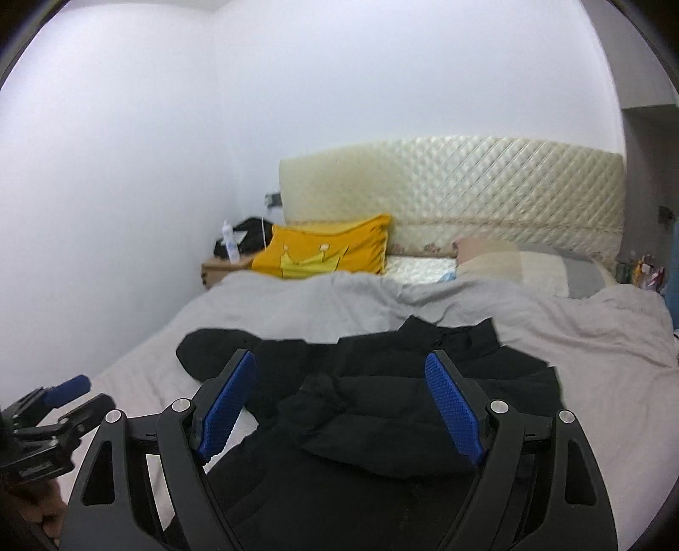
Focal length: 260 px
[request] distance from camera to the spot at (305, 118)? Tell me briefly.
[reply] 114.1 centimeters, roughly.
[request] distance from camera to the folded sleeve seen at (340, 406)? Tell me briefly.
[reply] 35.7 centimeters, roughly.
[request] distance from camera to the spot at (357, 156)? Tell me briefly.
[reply] 105.1 centimeters, roughly.
[request] distance from camera to the spot at (347, 214)? Tell me briefly.
[reply] 117.7 centimeters, roughly.
[request] distance from camera to the spot at (217, 97)? Tell me briefly.
[reply] 124.0 centimeters, roughly.
[request] distance from camera to the spot at (302, 312)? Tell me briefly.
[reply] 69.6 centimeters, roughly.
[request] depth check: the beige pillow seen at (509, 263) beyond the spot at (251, 406)? Answer yes or no.
[reply] Yes.
[request] depth from camera for the spot at (162, 292)
Answer in a sentence.
[reply] I'd estimate 117.3 centimeters.
